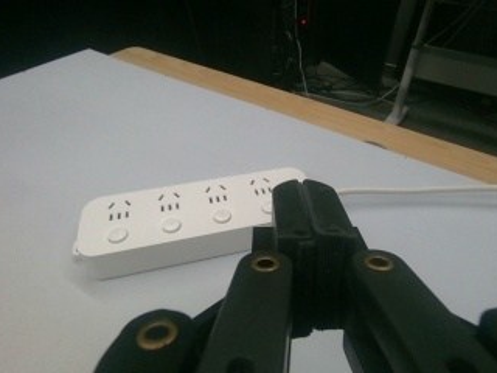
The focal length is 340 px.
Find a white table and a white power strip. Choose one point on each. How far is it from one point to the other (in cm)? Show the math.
White table: at (30, 140), depth ≈ 41.4 cm
White power strip: at (185, 218), depth ≈ 28.4 cm
Gap across the image ≈ 23.8 cm
Depth gap = 41.4 − 28.4 = 13.0 cm
Total distance = √(gap across the image² + depth gap²) = √(23.8² + 13.0²) = 27.1 cm
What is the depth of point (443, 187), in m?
0.34
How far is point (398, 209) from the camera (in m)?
0.34
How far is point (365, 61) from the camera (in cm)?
203.4
